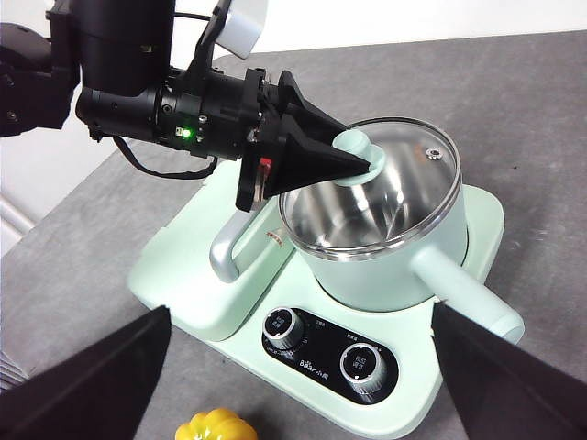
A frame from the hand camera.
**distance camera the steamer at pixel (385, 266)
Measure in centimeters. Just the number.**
31.2

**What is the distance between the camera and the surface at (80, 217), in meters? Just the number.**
0.771

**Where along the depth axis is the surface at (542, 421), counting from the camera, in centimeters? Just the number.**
7.4

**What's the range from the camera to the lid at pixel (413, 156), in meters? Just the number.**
0.350

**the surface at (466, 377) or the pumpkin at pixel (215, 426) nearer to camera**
surface at (466, 377)

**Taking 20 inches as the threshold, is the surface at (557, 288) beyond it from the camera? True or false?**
False

